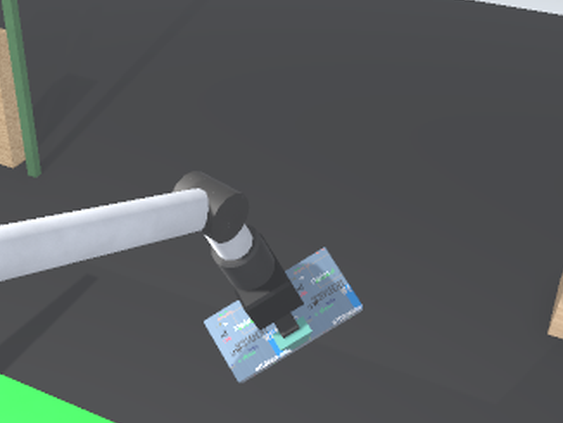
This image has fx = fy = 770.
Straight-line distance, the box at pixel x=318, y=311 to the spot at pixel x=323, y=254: 0.070 meters.
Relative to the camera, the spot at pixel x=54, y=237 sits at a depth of 0.589 meters.
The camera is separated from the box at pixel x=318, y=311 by 0.930 meters.
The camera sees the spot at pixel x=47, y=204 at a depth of 2.718 meters.
